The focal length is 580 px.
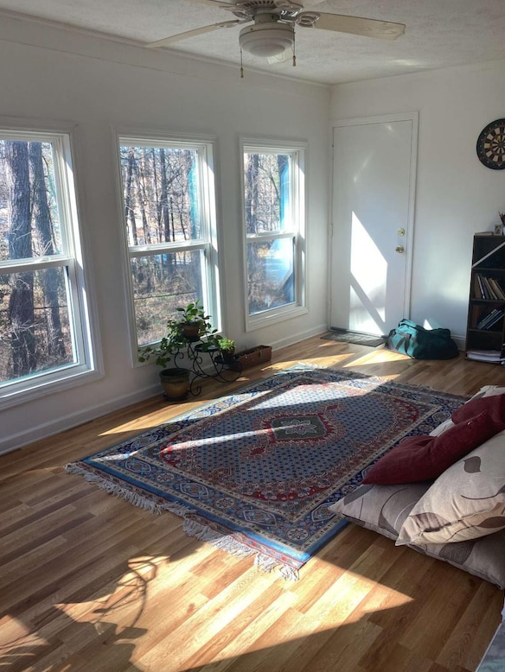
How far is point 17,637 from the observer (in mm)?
2085

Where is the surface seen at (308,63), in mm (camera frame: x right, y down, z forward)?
(456, -2226, 4724)

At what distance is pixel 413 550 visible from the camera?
2.49 metres

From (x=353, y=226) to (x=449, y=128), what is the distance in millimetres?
1316

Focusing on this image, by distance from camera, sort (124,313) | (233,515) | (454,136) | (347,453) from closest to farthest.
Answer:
(233,515) < (347,453) < (124,313) < (454,136)

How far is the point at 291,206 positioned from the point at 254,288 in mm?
973

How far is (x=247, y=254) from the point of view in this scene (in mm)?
5350

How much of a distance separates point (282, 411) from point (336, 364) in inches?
50.4

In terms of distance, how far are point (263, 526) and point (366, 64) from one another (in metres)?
3.89

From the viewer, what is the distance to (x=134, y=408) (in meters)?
4.25

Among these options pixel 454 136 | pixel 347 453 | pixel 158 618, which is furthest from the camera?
pixel 454 136

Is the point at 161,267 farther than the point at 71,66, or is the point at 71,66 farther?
the point at 161,267

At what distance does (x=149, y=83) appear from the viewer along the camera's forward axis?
4126 mm

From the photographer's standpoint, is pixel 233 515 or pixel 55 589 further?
pixel 233 515

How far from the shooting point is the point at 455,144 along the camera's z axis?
16.9 ft

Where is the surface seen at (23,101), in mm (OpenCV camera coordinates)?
(-1345, -1381, 3421)

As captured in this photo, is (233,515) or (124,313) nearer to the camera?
(233,515)

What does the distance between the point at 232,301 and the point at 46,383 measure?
187 cm

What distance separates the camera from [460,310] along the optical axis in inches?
213

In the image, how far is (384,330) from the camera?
5.98 m

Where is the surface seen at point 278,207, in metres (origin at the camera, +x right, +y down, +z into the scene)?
(0.26, -1.26, 5.66)

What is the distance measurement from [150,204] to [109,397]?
148 centimetres

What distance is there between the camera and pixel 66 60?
3.60 meters
